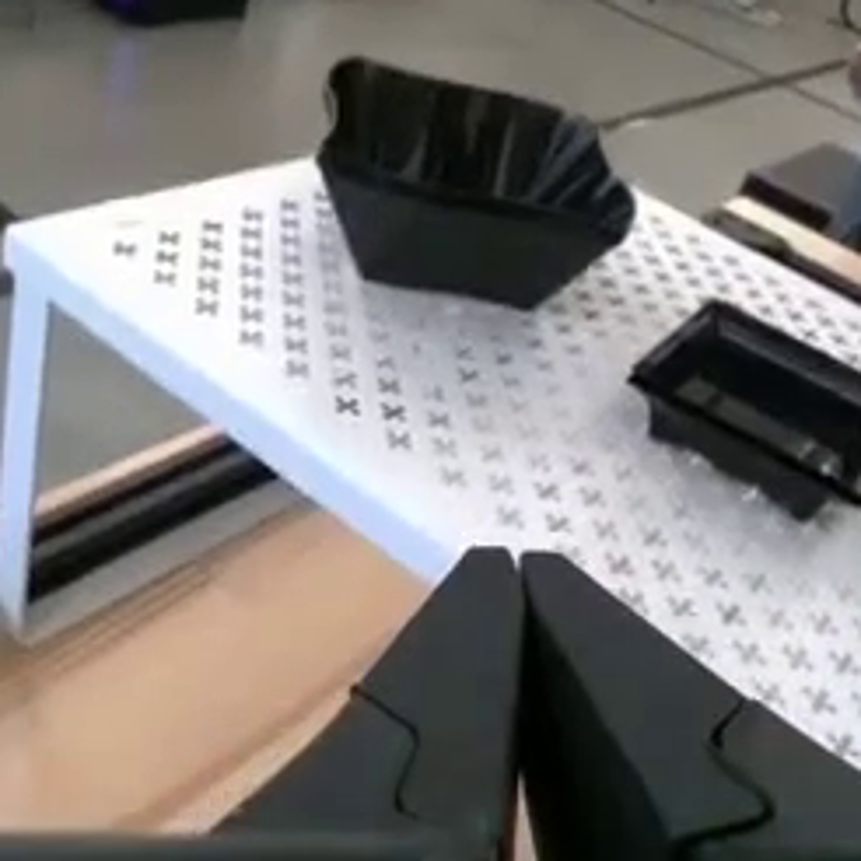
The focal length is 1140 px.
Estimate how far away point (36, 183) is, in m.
2.372
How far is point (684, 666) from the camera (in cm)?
8.0
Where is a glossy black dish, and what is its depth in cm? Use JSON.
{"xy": [516, 155], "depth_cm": 36.5}
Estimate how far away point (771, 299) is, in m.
0.379
